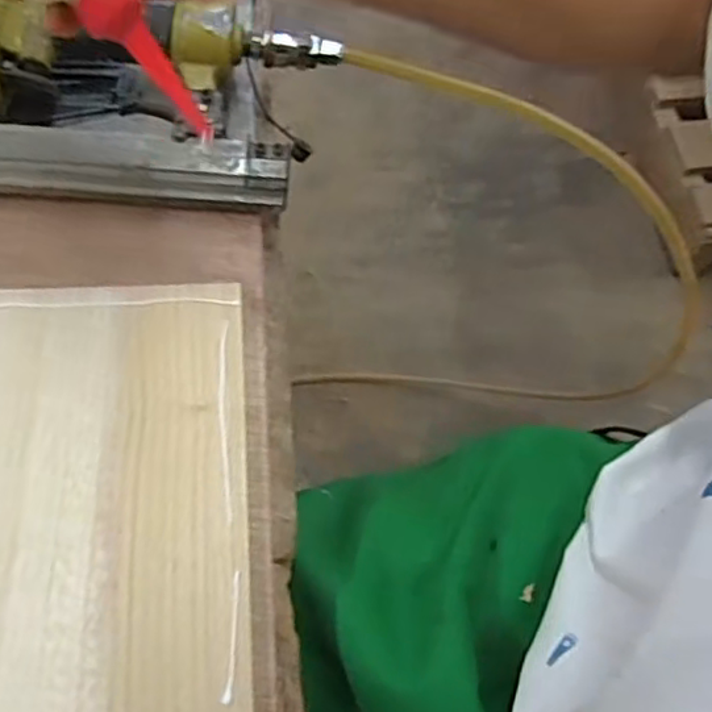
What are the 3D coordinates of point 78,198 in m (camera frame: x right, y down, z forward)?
(-0.167, -0.093, 0.423)

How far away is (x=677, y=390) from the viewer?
1.204 meters

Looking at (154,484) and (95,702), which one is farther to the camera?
(154,484)

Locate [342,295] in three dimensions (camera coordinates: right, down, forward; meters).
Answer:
(-0.035, -0.096, 1.241)

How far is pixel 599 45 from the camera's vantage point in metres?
0.372

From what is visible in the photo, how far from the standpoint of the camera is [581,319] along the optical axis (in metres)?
1.260

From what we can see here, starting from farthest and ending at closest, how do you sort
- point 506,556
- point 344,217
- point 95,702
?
point 344,217, point 506,556, point 95,702

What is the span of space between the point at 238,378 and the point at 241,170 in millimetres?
126

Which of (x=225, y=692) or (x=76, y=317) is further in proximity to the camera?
(x=76, y=317)

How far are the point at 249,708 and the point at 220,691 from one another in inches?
0.58

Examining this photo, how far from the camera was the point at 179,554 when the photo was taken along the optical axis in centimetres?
34.3

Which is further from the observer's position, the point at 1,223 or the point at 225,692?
the point at 1,223

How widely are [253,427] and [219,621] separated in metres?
0.101

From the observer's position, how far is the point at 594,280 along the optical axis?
1289mm

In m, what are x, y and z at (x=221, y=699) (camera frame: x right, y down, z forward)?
(-0.061, 0.153, 0.315)

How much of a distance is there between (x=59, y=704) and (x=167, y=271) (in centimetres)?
23.5

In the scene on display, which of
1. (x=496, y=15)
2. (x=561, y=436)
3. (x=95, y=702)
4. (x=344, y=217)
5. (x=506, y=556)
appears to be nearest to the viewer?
(x=95, y=702)

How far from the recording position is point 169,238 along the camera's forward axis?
42.8cm

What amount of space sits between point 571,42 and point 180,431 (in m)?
0.259

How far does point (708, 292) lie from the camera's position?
1.287 m

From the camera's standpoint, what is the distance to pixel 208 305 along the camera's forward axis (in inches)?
15.92

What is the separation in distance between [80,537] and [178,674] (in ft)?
0.259

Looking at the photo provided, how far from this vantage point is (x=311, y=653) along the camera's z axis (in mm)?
385
